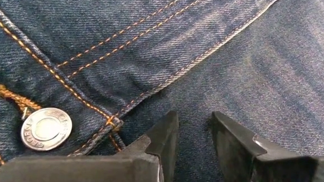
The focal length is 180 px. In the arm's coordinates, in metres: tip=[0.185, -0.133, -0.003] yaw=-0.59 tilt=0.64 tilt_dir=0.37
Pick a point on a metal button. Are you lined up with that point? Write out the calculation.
Metal button: pixel (46, 128)
Spot straight below the gripper: (187, 120)
Offset right in the image ≈ -0.077 m
Offset up in the image ≈ -0.003 m
Image right, in the arm's axes = (cos(yaw), sin(yaw)) = (cos(-0.59), sin(-0.59)) = (0.831, -0.556)
Image up, in the arm's axes = (-sin(yaw), cos(yaw)) = (0.556, 0.831)
Move = offset right · image right + offset up · image up = -0.077 · (0.831, -0.556) + (-0.003) · (0.556, 0.831) = (-0.066, 0.040) m
Target = tip + move = (0.185, -0.133) + (-0.066, 0.040) = (0.119, -0.093) m
Length of the move = √((-0.066)² + 0.040²) = 0.077 m
Lined up (within 0.02 m)? 0.077 ≥ 0.02, so no
